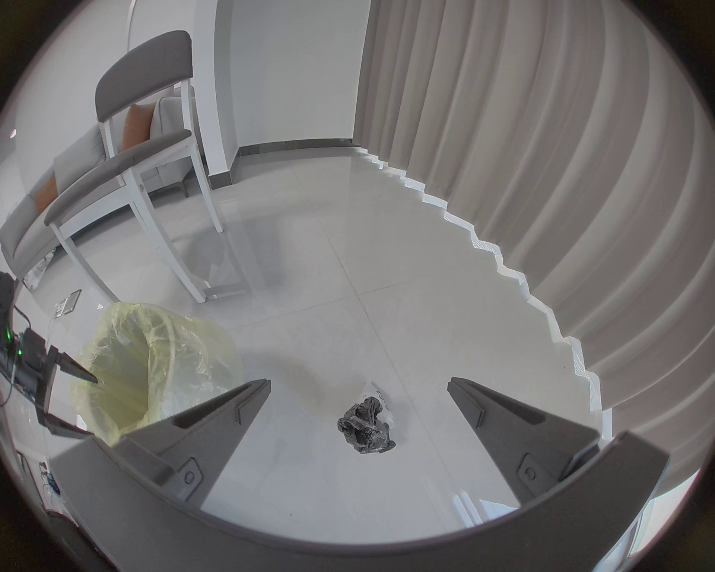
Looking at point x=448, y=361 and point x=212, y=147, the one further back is point x=212, y=147.
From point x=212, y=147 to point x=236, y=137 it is 73.7 centimetres.
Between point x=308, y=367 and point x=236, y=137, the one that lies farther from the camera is point x=236, y=137.
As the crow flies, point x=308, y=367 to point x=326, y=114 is 206.0 centimetres.
